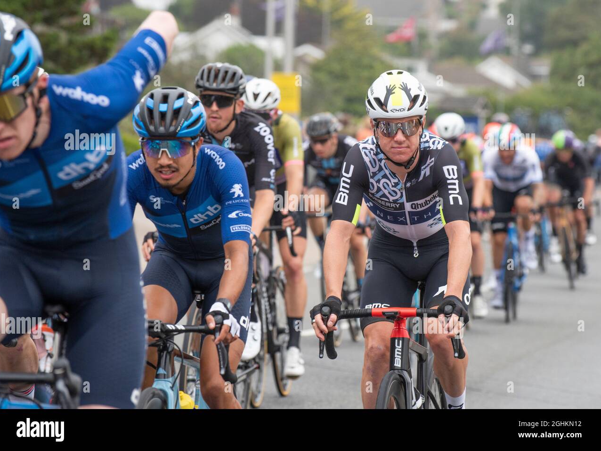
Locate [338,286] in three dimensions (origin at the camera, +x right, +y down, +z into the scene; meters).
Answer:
(0.20, 0.32, 4.72)

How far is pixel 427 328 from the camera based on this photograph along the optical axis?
499 centimetres

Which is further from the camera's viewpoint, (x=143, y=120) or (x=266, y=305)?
(x=266, y=305)

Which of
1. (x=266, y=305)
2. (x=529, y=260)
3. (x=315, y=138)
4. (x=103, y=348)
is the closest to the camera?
(x=103, y=348)

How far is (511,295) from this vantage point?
11.5m

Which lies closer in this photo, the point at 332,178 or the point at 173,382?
the point at 173,382

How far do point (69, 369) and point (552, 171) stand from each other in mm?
13792

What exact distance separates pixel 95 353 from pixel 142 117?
1508mm

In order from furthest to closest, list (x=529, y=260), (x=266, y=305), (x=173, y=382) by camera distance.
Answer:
(x=529, y=260), (x=266, y=305), (x=173, y=382)

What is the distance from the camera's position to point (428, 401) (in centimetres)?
518

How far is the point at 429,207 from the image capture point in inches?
205

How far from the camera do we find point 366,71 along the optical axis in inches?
2761

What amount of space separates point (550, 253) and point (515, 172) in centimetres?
656

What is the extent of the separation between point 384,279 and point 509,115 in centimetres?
7117

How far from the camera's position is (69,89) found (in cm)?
317

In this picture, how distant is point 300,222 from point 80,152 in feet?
17.6

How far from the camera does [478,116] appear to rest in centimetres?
5689

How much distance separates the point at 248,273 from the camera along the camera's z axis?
16.9ft

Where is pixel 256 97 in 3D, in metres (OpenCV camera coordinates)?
(-0.39, -1.13, 8.09)

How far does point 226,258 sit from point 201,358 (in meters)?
0.54

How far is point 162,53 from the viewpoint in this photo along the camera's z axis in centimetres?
348

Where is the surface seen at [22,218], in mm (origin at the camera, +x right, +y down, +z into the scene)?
(-1013, -26, 3336)
